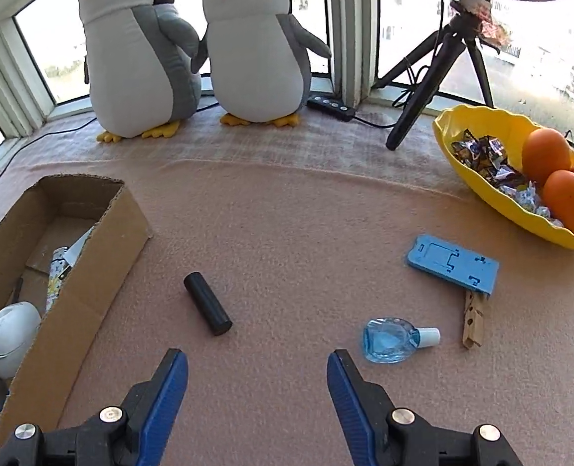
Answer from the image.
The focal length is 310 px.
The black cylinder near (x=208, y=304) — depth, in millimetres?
212 mm
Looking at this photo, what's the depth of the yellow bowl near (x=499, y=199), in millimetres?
226 mm
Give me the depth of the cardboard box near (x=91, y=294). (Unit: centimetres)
19.9 cm
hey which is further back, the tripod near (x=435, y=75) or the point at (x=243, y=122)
the point at (x=243, y=122)
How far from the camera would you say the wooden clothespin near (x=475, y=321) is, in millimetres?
191 mm
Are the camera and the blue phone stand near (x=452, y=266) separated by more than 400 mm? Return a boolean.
false
